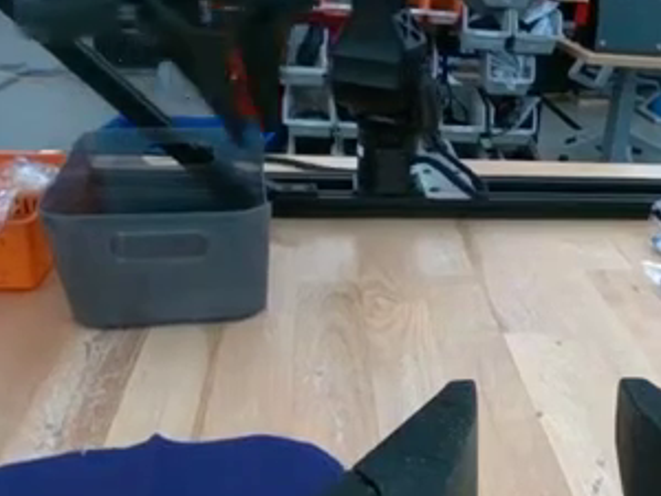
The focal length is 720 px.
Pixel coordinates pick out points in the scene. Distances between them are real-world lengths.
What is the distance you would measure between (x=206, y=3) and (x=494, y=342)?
0.268 m

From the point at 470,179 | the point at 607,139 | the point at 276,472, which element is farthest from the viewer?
the point at 607,139

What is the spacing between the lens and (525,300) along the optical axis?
521 millimetres

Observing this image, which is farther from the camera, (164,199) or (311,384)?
(164,199)

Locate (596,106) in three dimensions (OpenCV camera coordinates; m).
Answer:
(1.475, -0.792, 3.808)

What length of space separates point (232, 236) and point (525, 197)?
0.321 m

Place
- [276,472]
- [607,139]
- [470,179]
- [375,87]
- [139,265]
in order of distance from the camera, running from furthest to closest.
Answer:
[607,139] → [470,179] → [375,87] → [139,265] → [276,472]

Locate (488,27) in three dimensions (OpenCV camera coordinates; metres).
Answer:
(0.475, -0.661, 2.119)

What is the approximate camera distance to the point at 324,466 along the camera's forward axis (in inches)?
14.28

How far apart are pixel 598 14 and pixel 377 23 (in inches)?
67.06

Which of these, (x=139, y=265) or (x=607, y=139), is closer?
(x=139, y=265)

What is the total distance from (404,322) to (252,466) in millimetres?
170

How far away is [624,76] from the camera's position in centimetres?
236.0

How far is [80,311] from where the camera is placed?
1.614 feet

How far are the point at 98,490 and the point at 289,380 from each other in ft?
0.401

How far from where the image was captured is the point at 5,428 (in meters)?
0.404

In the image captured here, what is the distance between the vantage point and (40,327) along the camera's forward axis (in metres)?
0.500

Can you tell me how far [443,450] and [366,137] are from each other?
0.593 m

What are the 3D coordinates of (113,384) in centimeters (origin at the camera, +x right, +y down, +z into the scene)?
(-12.1, 7.9, 43.9)

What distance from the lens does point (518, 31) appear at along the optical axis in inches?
81.70

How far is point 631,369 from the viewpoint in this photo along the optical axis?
434mm

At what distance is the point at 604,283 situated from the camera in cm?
54.5

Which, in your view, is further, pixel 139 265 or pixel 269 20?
pixel 139 265
